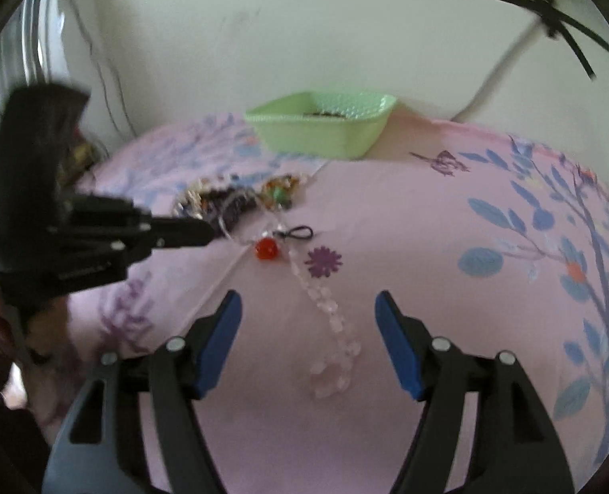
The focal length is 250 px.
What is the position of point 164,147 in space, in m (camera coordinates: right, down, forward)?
(-0.292, -0.203, 0.419)

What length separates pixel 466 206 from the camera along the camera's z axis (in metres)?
0.185

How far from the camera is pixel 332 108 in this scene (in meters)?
0.362

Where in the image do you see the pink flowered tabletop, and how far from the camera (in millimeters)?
(403,208), 193 millimeters

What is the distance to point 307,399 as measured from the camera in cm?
10.8

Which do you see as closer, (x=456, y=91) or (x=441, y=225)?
(x=441, y=225)

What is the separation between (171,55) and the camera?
0.381 metres

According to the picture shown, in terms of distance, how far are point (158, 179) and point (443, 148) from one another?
15.94 inches

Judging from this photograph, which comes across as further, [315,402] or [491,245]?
[491,245]

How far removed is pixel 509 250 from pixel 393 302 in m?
0.132

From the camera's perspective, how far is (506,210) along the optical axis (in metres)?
0.175

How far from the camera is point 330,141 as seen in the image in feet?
0.812

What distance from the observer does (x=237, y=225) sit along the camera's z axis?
0.676 feet

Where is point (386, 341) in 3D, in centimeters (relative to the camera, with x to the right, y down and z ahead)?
(3.5, 4.1, 9.5)

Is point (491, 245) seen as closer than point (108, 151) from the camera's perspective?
Yes

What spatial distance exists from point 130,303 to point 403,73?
439mm

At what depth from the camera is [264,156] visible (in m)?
0.298

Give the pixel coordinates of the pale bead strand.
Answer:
[336, 323]

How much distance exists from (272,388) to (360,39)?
42.4cm
